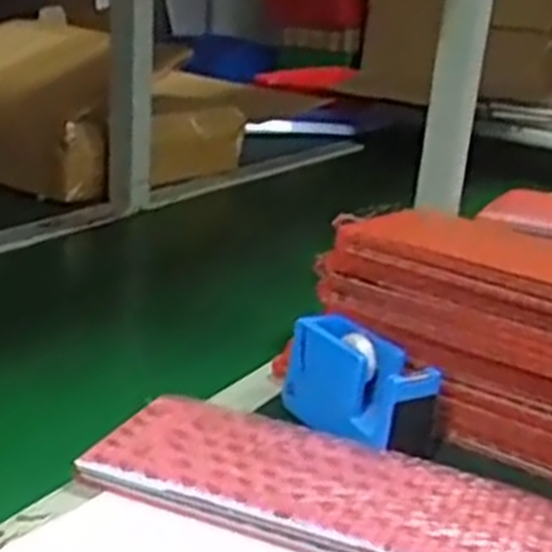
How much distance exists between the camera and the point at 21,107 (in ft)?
4.59

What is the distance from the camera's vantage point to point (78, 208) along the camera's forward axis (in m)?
1.34

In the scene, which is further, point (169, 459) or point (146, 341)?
point (146, 341)

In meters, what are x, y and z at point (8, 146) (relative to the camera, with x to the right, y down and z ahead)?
(-0.389, -0.186, 1.422)

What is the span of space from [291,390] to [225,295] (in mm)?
409

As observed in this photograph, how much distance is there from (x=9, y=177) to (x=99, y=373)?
1.270 feet

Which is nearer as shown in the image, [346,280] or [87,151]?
[346,280]

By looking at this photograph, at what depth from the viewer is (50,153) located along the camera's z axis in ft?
4.50

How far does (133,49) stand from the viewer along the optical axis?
1.29 metres

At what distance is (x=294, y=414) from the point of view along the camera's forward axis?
772 millimetres

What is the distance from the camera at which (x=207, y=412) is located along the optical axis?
2.341ft

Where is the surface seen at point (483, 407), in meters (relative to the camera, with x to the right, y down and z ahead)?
(0.158, 0.100, 0.732)

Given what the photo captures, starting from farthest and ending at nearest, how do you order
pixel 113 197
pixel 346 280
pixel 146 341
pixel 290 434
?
pixel 113 197, pixel 146 341, pixel 346 280, pixel 290 434

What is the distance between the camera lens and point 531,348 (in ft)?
2.23

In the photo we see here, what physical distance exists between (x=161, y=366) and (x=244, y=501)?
57.0 cm

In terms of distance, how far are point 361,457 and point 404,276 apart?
0.490ft

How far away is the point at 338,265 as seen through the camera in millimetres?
778

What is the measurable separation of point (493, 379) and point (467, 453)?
0.08 m

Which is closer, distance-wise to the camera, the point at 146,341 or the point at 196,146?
the point at 146,341

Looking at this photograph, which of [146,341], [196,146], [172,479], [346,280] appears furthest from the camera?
[196,146]

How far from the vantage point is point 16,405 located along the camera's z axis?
3.722ft

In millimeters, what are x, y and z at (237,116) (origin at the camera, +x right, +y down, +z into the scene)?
(-62, -256, 1598)

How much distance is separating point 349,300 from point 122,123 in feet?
2.17
